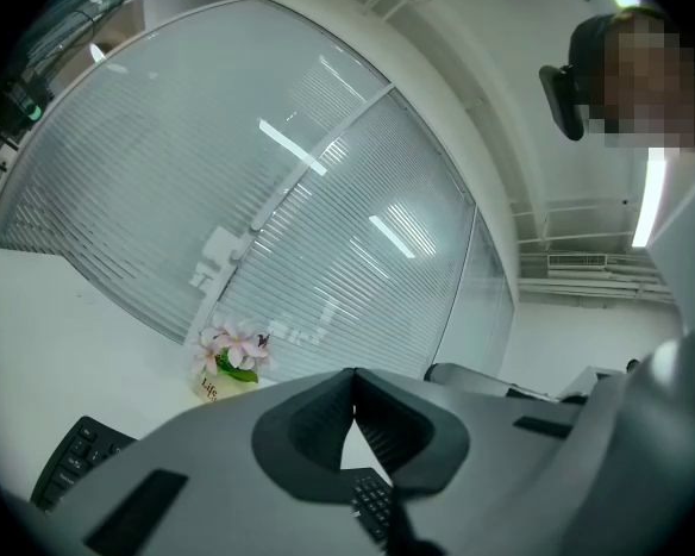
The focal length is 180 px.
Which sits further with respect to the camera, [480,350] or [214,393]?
[480,350]

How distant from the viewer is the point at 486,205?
1273mm

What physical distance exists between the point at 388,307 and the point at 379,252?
0.234m

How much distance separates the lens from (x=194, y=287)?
1.279 feet

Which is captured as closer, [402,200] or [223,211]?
[223,211]

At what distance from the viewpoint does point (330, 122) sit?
1.825 ft

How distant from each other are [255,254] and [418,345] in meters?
0.845

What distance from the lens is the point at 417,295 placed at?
0.832 m

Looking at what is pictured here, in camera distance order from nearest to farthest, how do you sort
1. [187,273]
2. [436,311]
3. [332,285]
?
[187,273]
[332,285]
[436,311]

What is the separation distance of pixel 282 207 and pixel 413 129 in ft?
2.999

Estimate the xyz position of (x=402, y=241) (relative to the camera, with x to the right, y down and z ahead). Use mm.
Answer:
(246, -165, 767)

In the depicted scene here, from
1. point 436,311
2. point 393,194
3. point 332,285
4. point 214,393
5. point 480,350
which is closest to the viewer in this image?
point 214,393

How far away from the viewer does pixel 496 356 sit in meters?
1.611

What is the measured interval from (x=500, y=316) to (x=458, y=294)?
1089 millimetres

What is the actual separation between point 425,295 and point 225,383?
0.873m

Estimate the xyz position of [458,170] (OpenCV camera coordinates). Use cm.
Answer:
(77.2, -75.3, 102.3)

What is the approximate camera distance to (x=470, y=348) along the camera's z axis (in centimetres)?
120.1

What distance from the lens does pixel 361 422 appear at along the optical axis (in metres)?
0.095

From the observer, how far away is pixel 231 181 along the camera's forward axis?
41.6 cm

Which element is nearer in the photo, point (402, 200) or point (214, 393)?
point (214, 393)

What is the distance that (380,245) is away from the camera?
70.2 cm

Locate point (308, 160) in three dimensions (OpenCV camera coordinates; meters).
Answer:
(-0.129, -0.391, 0.527)

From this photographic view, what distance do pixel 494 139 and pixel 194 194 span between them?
2373 mm
